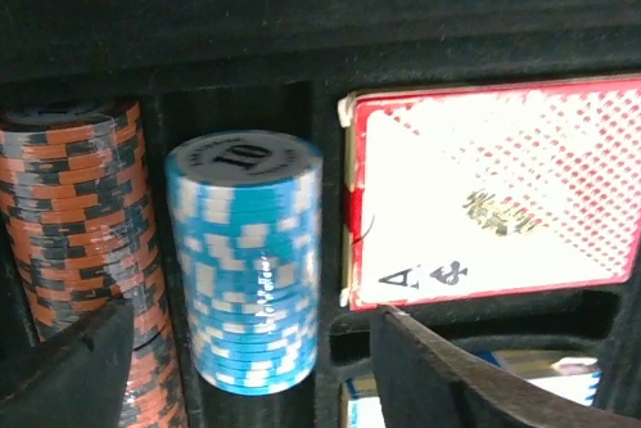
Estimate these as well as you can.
the black case at (x=234, y=28) depth: 4in
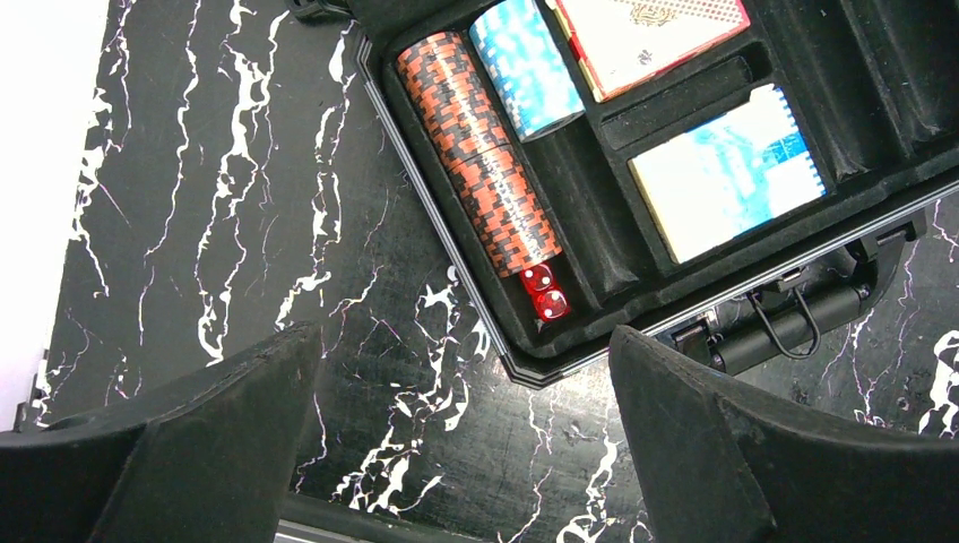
the black case at (x=857, y=57) depth: 11in
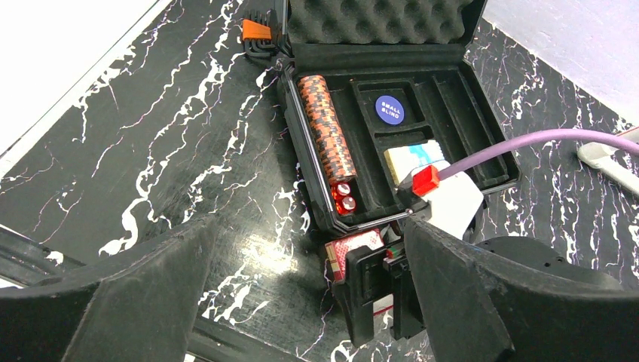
the black case at (x=422, y=73) depth: 19in
